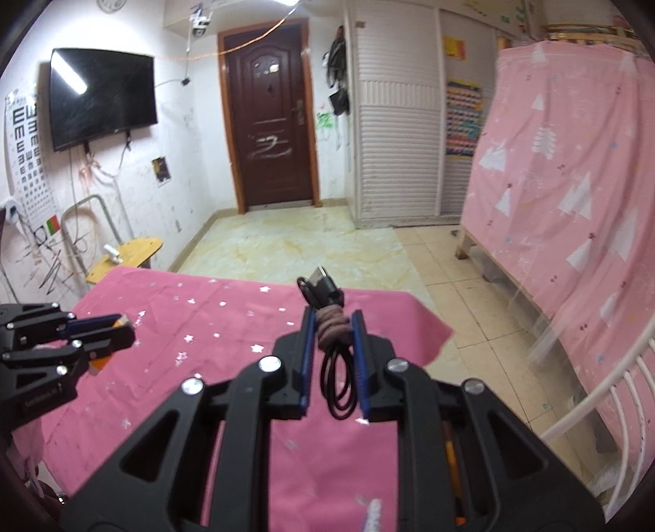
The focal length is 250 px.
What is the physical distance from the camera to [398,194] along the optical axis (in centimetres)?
199.5

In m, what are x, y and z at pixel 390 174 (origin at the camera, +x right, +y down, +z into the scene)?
(0.468, -0.666, 1.900)

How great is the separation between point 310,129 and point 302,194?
0.70 meters

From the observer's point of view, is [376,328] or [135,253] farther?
[135,253]

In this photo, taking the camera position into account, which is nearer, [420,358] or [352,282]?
[420,358]

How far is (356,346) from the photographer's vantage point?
9.2cm

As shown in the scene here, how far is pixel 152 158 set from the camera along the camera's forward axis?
1.36 meters

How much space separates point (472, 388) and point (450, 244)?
2.01 metres

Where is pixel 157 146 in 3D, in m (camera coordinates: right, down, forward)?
(-1.301, -0.834, 1.415)

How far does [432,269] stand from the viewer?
5.248 ft

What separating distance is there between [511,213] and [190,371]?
4.724 feet

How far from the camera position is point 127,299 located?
1.022ft

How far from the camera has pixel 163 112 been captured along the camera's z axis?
4.617 ft

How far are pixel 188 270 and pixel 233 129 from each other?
4.794 ft

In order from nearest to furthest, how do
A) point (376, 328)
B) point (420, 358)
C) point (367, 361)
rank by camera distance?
point (367, 361), point (420, 358), point (376, 328)

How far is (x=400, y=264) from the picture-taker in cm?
167.3

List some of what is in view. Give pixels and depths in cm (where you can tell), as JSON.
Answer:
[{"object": "orange spool", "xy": [100, 362]}, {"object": "brownish band", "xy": [333, 327]}, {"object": "coiled black cable", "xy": [338, 385]}, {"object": "pink table", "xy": [205, 319], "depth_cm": 28.3}]

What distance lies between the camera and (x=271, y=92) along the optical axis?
80.20 inches
